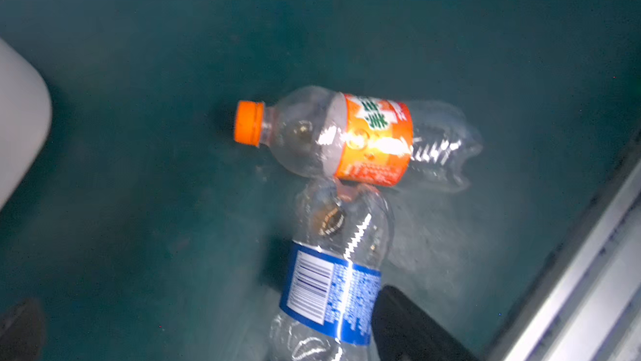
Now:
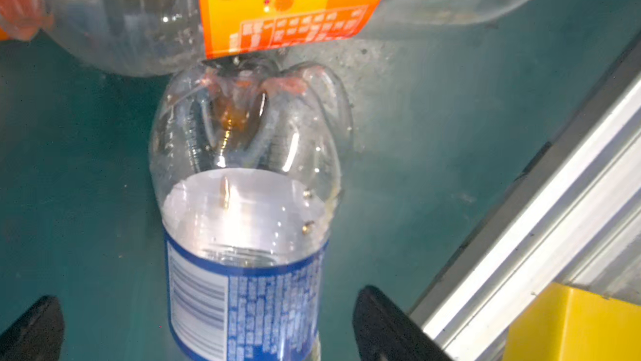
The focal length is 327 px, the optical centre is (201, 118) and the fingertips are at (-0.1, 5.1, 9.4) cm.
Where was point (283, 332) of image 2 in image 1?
[356, 311]
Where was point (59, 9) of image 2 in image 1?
[276, 140]
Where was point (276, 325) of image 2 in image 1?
[353, 303]
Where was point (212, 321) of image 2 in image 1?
[319, 291]
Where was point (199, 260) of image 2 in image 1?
[317, 253]
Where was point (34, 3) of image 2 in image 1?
[269, 136]
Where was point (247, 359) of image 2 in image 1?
[335, 321]
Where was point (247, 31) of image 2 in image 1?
[355, 165]
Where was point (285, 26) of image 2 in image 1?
[369, 167]
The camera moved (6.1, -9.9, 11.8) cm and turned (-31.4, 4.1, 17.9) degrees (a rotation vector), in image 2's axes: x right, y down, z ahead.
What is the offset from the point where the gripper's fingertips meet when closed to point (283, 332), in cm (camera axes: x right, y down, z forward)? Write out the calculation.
Same point in image 1: (356, 311)
Lens distortion: small
With the camera's turn undone = (356, 311) rotated by (31.4, -4.1, -17.9) degrees = (332, 69)
Shift in y = 69 - 332 = -263 px
Pixels from centre = 69 - 118 = -49 px
Depth = (focal length * move down - pixels from centre * move ahead) / shift = (327 * (-9.9) - (-49) * 11.8) / (-263) = (-3237.3 - (-578.2)) / (-263) = -2659.1 / (-263) = 10.1 cm
Right of the camera ≈ 2.5 cm
Down from the camera ≈ 6.1 cm
From the fingertips = (right, down, depth) - fingertips = (2.5, 6.1, 10.1) - (-0.1, 5.1, 9.4) = (2.6, 1.0, 0.7) cm
Between the fingers? maybe
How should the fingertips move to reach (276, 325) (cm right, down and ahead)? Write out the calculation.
Same point in image 1: (353, 303)
Lens distortion: small
With the camera's turn undone = (353, 303) rotated by (31.4, -4.1, -17.9) degrees = (329, 64)
Shift in y = 64 - 325 = -261 px
Pixels from centre = 64 - 118 = -54 px
Depth = (focal length * move down - pixels from centre * move ahead) / shift = (327 * (-9.9) - (-54) * 11.8) / (-261) = (-3237.3 - (-637.2)) / (-261) = -2600.1 / (-261) = 10.0 cm
Right of the camera ≈ 2.3 cm
Down from the camera ≈ 5.8 cm
From the fingertips = (right, down, depth) - fingertips = (2.3, 5.8, 10.0) - (-0.1, 5.1, 9.4) = (2.4, 0.7, 0.6) cm
Between the fingers? maybe
